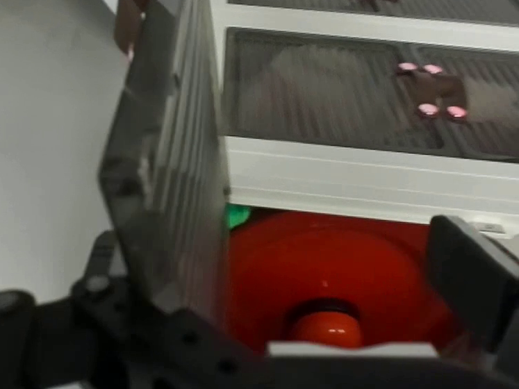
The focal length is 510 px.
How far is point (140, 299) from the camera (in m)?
0.110
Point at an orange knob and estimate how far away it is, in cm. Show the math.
Location: (328, 329)
Edge pixels: (295, 322), (362, 333)
Span in the image = sqrt((362 - 295)^2 + (333 - 322)^2) = 68 px
Actual span: about 5.8 cm
Depth = focal length * actual span / span in the image = 510 * 5.8 / 68 = 43.5 cm
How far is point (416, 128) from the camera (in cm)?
44.3
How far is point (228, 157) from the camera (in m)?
0.386
